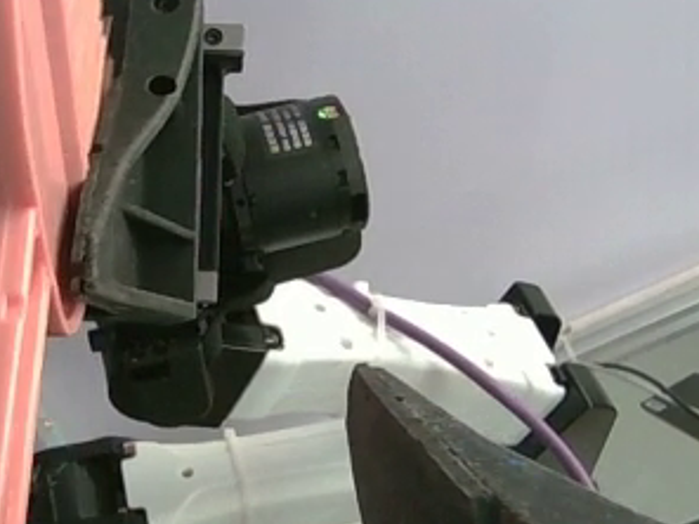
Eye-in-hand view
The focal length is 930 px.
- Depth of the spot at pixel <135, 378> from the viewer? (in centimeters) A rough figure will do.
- approximately 38 cm
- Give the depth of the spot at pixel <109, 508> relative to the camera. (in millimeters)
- approximately 495 mm
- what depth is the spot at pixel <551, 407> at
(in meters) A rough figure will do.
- approximately 0.51 m
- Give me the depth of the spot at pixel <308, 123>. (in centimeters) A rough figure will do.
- approximately 36 cm
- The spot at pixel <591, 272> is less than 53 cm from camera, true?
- no
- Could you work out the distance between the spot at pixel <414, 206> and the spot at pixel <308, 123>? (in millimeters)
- approximately 419 mm
